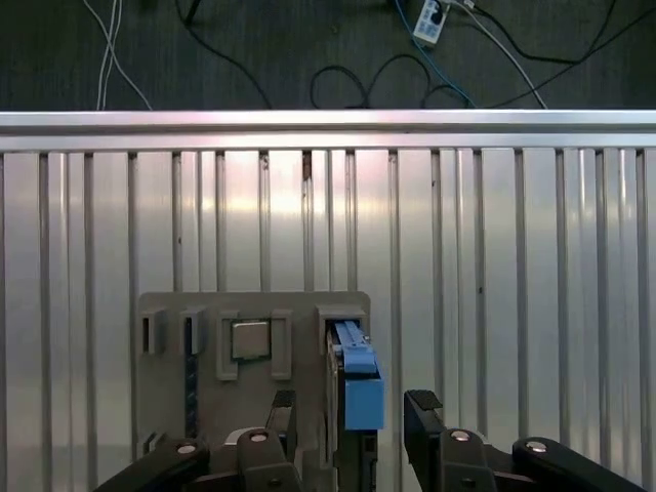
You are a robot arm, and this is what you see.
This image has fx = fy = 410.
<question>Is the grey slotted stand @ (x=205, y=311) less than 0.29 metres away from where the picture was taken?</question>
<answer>Nope</answer>
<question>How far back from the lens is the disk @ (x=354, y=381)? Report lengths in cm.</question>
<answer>21.5 centimetres</answer>
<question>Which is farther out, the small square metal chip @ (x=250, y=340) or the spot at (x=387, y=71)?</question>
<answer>The spot at (x=387, y=71)</answer>
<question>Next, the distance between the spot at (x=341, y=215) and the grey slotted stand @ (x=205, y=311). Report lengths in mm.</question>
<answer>149 millimetres</answer>
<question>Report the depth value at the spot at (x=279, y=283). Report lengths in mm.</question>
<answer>373 millimetres</answer>
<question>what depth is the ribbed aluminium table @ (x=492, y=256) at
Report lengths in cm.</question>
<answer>38.1 centimetres</answer>
